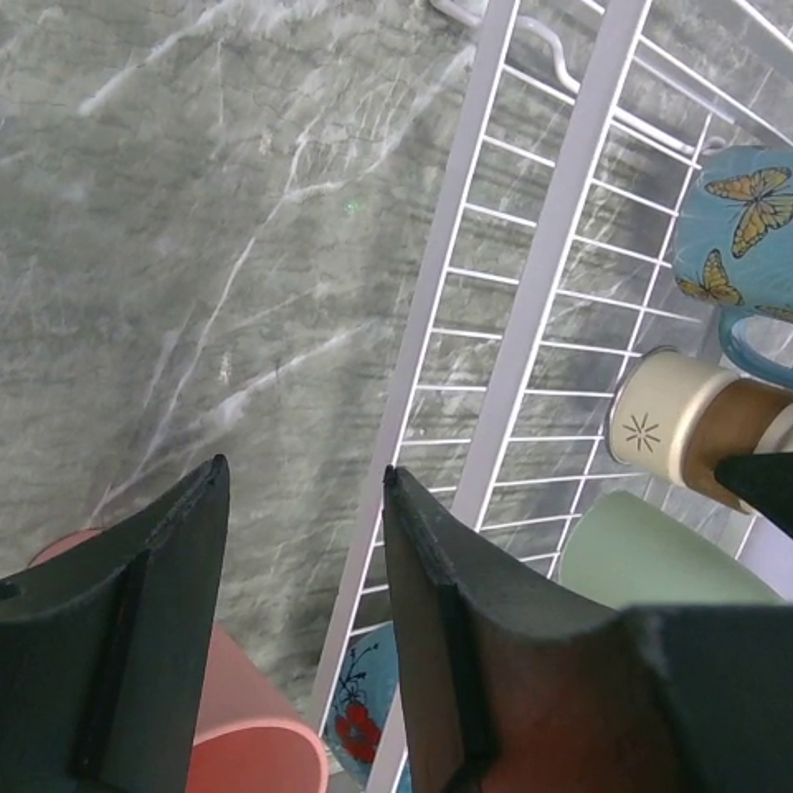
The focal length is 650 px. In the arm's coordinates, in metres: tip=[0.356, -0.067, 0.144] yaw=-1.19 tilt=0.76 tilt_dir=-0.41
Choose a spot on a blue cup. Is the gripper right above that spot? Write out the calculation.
Blue cup: pixel (369, 676)
Going straight down, the gripper lands at: (128, 340)
Gap right in the picture: about 0.082 m
Gap up in the picture: about -0.167 m
Picture right, in the arm's axes = (cos(yaw), sin(yaw)) = (cos(-1.19), sin(-1.19)) = (0.372, -0.928)
Picture up, in the arm's axes = (-sin(yaw), cos(yaw)) = (0.928, 0.372)
Move = gap right * picture right + gap up * picture up = 0.082 * (0.372, -0.928) + (-0.167) * (0.928, 0.372) = (-0.124, -0.138) m
New position = tip + move = (0.356, -0.067) + (-0.124, -0.138) = (0.232, -0.205) m
Distance to move = sqrt((-0.124)^2 + (-0.138)^2) = 0.186 m
Lined up (within 0.02 m)? 0.186 >= 0.02, so no
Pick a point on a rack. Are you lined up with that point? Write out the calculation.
Rack: pixel (526, 471)
Going straight down, the gripper lands at: (128, 340)
Gap right in the picture: about 0.255 m
Gap up in the picture: about -0.131 m
Picture right, in the arm's axes = (cos(yaw), sin(yaw)) = (cos(-1.19), sin(-1.19)) = (0.372, -0.928)
Picture up, in the arm's axes = (-sin(yaw), cos(yaw)) = (0.928, 0.372)
Move = gap right * picture right + gap up * picture up = 0.255 * (0.372, -0.928) + (-0.131) * (0.928, 0.372) = (-0.027, -0.285) m
New position = tip + move = (0.356, -0.067) + (-0.027, -0.285) = (0.329, -0.352) m
Distance to move = sqrt((-0.027)^2 + (-0.285)^2) = 0.286 m
Lined up (within 0.02 m)? 0.286 >= 0.02, so no
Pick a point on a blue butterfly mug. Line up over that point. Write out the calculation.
Blue butterfly mug: pixel (769, 230)
Going straight down, the gripper lands at: (128, 340)
Gap right in the picture: about 0.299 m
Gap up in the picture: about 0.034 m
Picture right, in the arm's axes = (cos(yaw), sin(yaw)) = (cos(-1.19), sin(-1.19)) = (0.372, -0.928)
Picture up, in the arm's axes = (-sin(yaw), cos(yaw)) = (0.928, 0.372)
Move = gap right * picture right + gap up * picture up = 0.299 * (0.372, -0.928) + 0.034 * (0.928, 0.372) = (0.143, -0.265) m
New position = tip + move = (0.356, -0.067) + (0.143, -0.265) = (0.499, -0.332) m
Distance to move = sqrt(0.143^2 + (-0.265)^2) = 0.301 m
Lined up to begin with (within 0.02 m)? 0.301 >= 0.02, so no
